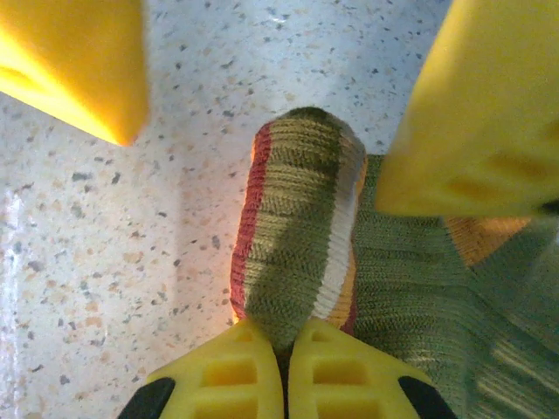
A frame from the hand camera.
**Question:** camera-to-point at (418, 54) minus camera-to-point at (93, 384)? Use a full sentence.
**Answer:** The depth offset of the point at (418, 54) relative to the point at (93, 384) is 2.4 in.

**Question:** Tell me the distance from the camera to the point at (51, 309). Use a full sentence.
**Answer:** The distance between the lens and the point at (51, 309) is 3.8 in.

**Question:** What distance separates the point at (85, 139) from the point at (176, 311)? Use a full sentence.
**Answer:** The distance of the point at (85, 139) from the point at (176, 311) is about 2.5 in.

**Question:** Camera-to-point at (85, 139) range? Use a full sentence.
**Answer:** The distance from the camera to the point at (85, 139) is 4.4 in.

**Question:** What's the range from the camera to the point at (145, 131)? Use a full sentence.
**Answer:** The camera is separated from the point at (145, 131) by 4.6 in.

